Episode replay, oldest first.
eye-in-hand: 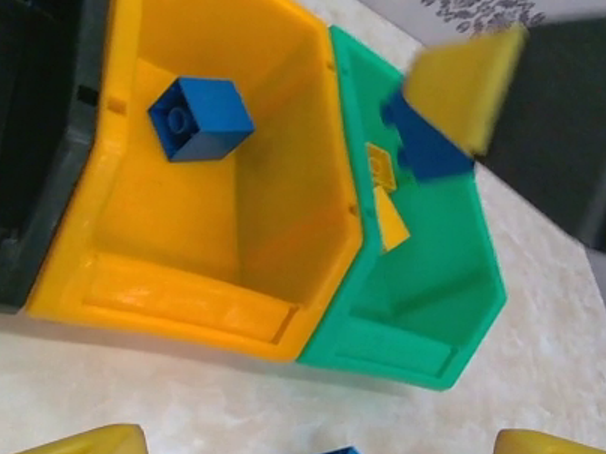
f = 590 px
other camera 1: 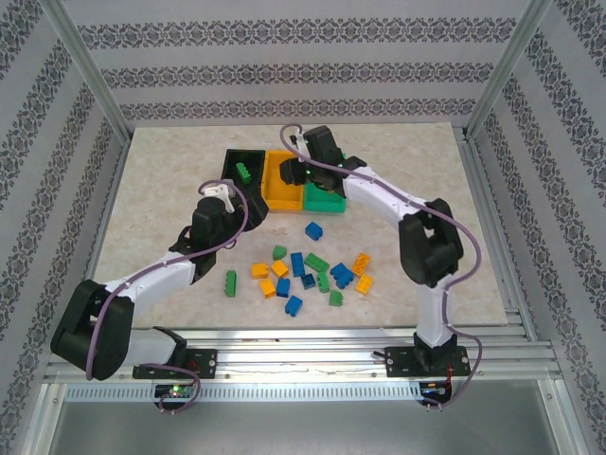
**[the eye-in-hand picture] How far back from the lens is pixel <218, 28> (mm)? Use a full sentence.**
From the lens, pixel <218, 28> is about 311mm away.

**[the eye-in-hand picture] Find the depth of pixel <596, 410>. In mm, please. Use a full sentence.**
In camera coordinates, pixel <596, 410> has a depth of 537mm.

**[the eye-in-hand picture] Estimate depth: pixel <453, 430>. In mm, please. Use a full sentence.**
The depth of pixel <453, 430> is 379mm.

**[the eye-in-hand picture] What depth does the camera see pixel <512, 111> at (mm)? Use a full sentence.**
Pixel <512, 111> appears at a camera distance of 143mm.

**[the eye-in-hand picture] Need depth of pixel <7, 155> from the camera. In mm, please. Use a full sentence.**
The distance from the camera to pixel <7, 155> comes out to 236mm.

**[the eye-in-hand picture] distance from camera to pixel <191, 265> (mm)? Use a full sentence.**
The z-distance from the camera to pixel <191, 265> is 288mm.

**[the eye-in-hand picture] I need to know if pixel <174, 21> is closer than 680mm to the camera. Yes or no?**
yes

